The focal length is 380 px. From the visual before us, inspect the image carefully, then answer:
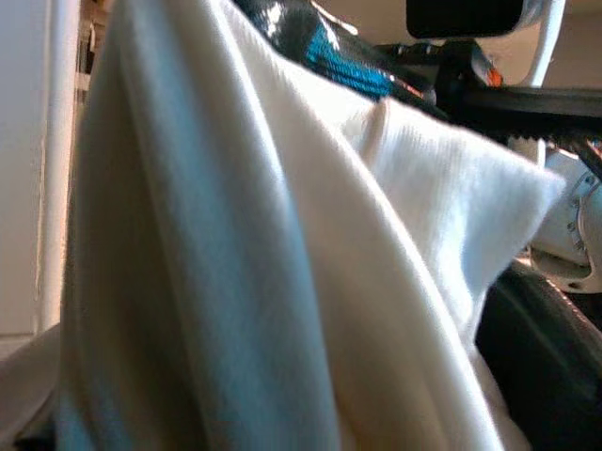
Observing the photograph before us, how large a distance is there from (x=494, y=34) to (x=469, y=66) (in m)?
0.025

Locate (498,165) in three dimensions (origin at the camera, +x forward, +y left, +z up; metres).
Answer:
(0.063, -0.032, 0.010)

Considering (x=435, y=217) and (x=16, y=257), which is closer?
(x=435, y=217)

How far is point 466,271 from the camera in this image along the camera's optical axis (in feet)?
0.201

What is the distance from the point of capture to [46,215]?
0.218 metres

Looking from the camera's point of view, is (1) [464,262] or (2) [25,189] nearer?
(1) [464,262]

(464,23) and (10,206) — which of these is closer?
(464,23)

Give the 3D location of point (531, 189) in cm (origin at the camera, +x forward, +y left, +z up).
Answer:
(6.4, -3.8, 0.6)

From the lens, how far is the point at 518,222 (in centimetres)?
6.4

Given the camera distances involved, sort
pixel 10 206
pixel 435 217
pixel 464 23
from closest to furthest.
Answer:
pixel 435 217 → pixel 464 23 → pixel 10 206

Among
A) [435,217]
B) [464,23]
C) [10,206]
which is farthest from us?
[10,206]

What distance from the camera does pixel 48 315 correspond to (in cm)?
23.6

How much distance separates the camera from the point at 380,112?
6.2 centimetres

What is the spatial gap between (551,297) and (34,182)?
242mm

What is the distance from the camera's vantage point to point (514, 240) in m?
0.063

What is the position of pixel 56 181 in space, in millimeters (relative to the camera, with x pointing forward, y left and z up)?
(216, 140, 26)

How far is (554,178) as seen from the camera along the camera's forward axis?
67mm

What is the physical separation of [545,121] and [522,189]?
38mm

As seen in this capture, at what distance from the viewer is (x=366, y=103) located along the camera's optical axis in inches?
2.48

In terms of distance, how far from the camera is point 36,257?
22.2 centimetres

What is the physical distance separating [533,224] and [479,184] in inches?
0.50
